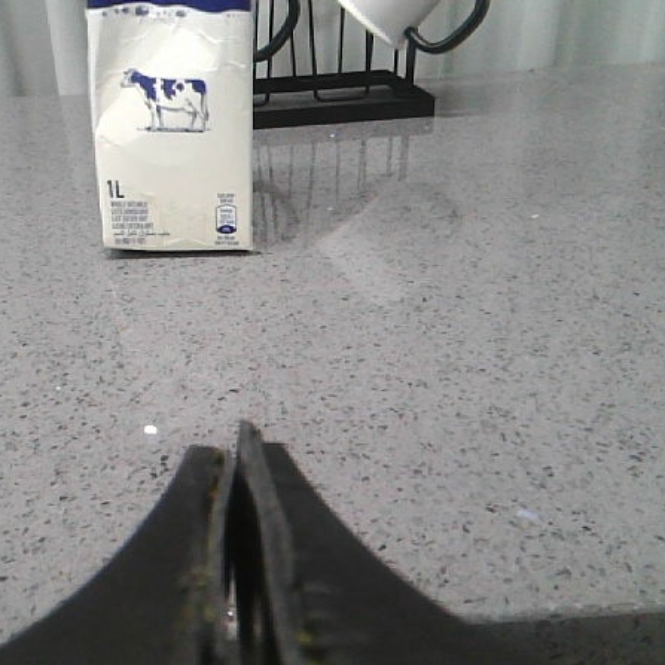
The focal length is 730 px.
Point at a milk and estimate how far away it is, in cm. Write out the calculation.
Position in the image: (171, 66)
Edges: (92, 124), (250, 124)
Size in the image = 250 - 92 = 158 px
Actual size ≈ 7.1 cm
Distance from the camera = focal length · actual size / size in the image = 730 · 7.1 / 158 = 32.8 cm
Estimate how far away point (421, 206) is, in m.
0.41
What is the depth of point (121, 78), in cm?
32.0
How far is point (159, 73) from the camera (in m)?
0.32
